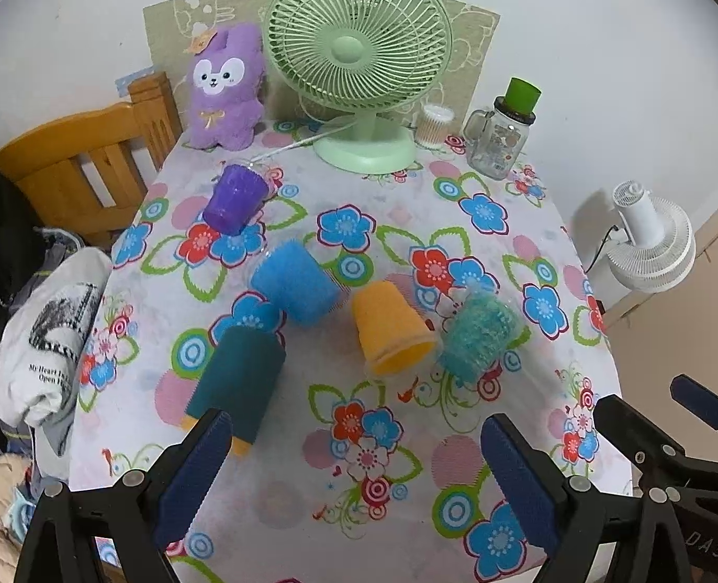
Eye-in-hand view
Which has more distance from the camera: point (212, 155) or point (418, 518)? -> point (212, 155)
Which has more distance from the camera: point (334, 450) or point (534, 206)? -> point (534, 206)
Which has more distance from the camera: point (429, 554) or point (564, 96)? -> point (564, 96)
what is distance of point (306, 136) to the camera
In mm, please. Just the number. -> 522
Could you tell me how far apart point (418, 518) and point (212, 155) really are, in mm? Just the number. -> 595
